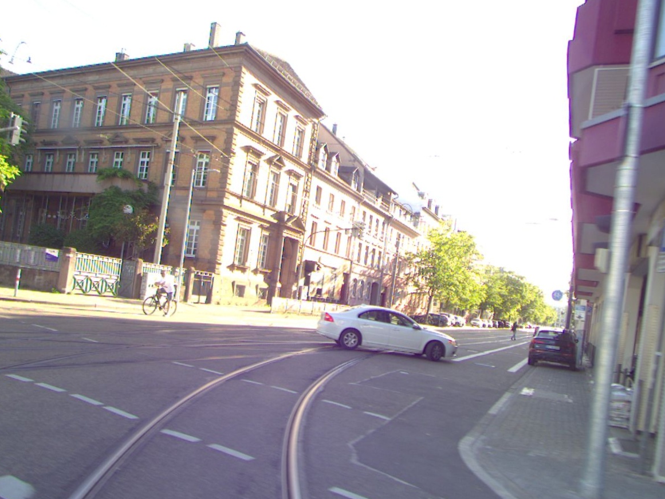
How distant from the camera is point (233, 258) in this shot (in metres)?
36.4

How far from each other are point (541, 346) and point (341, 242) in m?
31.1

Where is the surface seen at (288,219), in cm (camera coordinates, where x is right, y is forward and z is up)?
(-330, 4176, 208)

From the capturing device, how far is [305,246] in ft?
151

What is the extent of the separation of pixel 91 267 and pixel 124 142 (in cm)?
1706

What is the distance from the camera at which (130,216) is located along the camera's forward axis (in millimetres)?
30970

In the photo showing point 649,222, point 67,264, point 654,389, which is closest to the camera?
point 654,389

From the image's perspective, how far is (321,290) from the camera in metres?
49.9

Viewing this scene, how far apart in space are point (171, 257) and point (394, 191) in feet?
111

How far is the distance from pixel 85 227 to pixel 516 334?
4033 cm

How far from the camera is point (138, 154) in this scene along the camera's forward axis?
129ft

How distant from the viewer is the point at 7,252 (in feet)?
78.1

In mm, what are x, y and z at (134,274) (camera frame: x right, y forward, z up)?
(-9974, 28146, -1199)

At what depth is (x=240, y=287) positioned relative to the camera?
37.3m

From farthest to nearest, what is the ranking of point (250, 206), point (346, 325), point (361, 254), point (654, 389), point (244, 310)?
point (361, 254) > point (250, 206) > point (244, 310) > point (346, 325) > point (654, 389)

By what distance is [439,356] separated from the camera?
18597 millimetres

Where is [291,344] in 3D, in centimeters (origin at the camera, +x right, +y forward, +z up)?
(-123, 1657, -271)

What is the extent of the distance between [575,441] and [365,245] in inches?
2009

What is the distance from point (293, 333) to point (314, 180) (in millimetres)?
26683

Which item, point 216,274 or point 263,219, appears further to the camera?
point 263,219

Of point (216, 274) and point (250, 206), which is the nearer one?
point (216, 274)

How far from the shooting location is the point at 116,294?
89.8 feet

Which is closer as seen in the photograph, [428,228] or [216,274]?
[216,274]
